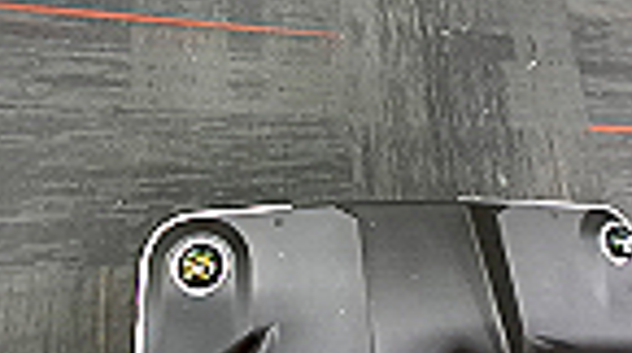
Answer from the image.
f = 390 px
distance camera the floor at (x=294, y=128)
[cm] Answer: 73.8
distance camera the spot at (x=350, y=41)
[cm] Answer: 80.9
distance camera the spot at (x=346, y=45)
[cm] Answer: 80.4
distance camera the spot at (x=372, y=54)
[cm] Answer: 81.6
distance camera the spot at (x=276, y=324)
[cm] Answer: 39.2
distance camera the spot at (x=485, y=329)
[cm] Answer: 46.3
Under 42 cm from the camera, the spot at (x=603, y=63)? Write 1 for yes and 0 for no. Answer: 0
